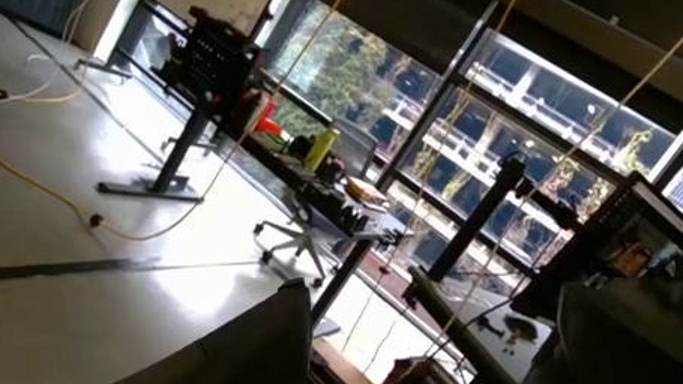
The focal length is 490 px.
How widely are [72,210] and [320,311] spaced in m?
1.391

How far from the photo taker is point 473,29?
3482mm

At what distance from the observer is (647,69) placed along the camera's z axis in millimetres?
2932

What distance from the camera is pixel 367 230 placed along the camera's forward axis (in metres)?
2.319

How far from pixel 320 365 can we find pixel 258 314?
2.866 ft

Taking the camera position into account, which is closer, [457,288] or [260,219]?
[457,288]

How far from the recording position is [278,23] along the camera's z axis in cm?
415.0

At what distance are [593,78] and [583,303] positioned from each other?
11.695 ft

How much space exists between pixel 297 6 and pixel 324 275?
2202mm

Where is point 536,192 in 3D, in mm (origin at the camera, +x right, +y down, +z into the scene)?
(520, 2, 1250)

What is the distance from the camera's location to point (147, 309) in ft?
7.426

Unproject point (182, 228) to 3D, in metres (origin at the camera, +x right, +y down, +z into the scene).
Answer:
(-0.969, 0.231, 3.088)

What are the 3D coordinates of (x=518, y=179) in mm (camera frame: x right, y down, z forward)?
(470, -34, 1251)

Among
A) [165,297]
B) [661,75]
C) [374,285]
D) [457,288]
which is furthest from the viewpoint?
[374,285]

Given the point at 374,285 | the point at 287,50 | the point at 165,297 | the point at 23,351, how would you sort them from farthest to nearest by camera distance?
the point at 287,50 > the point at 374,285 > the point at 165,297 > the point at 23,351

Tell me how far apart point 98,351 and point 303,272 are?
160.8 centimetres

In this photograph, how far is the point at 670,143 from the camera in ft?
9.726

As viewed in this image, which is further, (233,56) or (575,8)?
(575,8)

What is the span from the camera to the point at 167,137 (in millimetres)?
4263

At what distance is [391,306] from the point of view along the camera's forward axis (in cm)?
348.9

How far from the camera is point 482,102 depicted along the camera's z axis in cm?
345.7

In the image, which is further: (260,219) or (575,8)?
(260,219)

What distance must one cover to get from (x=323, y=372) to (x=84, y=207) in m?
2.280
